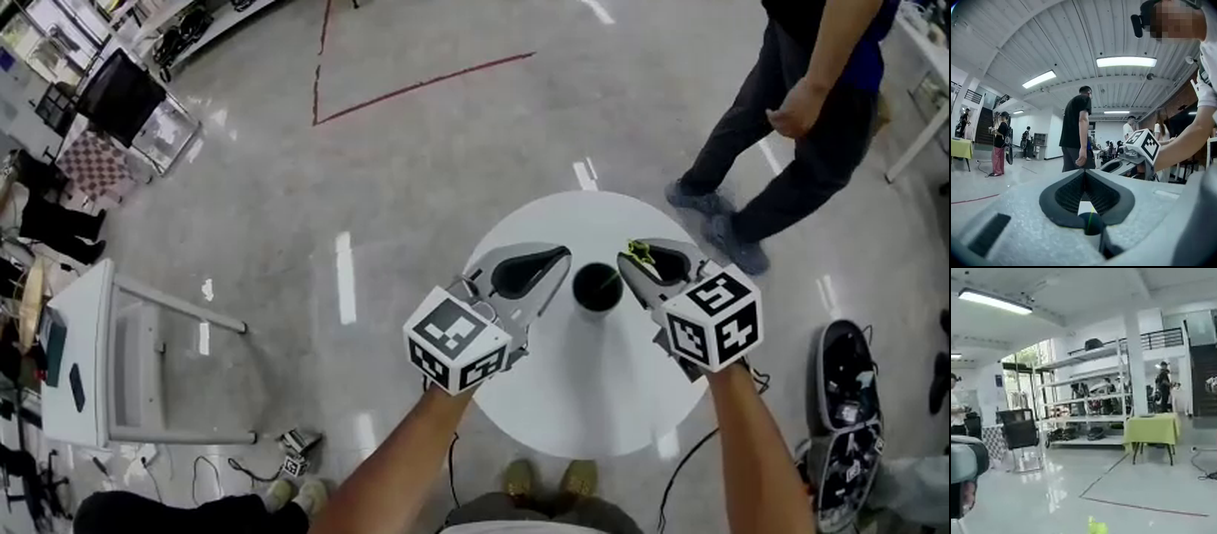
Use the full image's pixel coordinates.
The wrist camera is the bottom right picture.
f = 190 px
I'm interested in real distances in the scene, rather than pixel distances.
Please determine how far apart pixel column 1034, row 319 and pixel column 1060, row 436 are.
2.6 m.
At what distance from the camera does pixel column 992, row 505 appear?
1.8 m.
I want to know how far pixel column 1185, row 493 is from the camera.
1.7 m.
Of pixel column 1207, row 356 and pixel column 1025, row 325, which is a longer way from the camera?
Pixel column 1207, row 356.
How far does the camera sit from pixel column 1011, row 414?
2.9 m.
